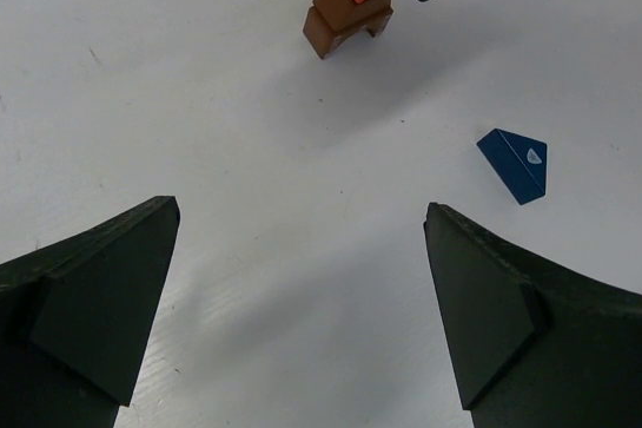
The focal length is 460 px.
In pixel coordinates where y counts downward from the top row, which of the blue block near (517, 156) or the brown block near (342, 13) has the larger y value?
The blue block.
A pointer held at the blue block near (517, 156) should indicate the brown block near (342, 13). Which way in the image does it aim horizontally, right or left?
Left.
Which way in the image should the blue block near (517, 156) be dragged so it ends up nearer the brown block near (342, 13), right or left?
Left.
